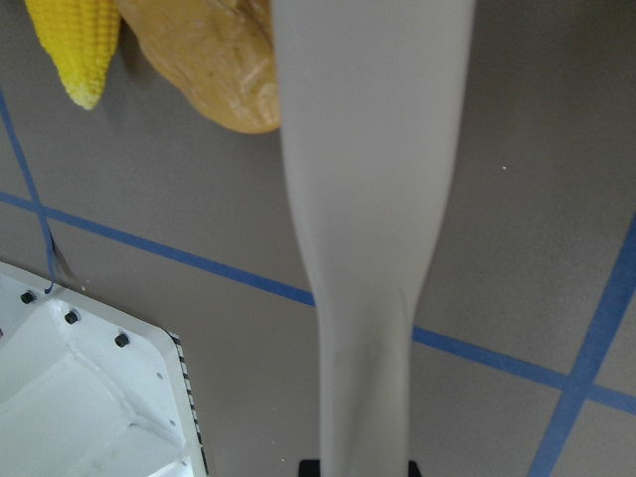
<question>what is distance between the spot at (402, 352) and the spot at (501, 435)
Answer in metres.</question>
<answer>approx. 0.152 metres</answer>
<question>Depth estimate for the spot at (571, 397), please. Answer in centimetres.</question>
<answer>approx. 21.9 centimetres</answer>
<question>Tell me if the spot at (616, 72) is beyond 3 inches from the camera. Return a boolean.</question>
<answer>true</answer>
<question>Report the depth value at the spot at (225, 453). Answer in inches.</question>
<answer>approx. 16.5 inches</answer>
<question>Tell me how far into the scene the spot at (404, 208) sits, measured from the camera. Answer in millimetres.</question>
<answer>approx. 136 millimetres</answer>
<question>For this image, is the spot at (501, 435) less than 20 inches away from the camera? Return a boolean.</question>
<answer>true</answer>
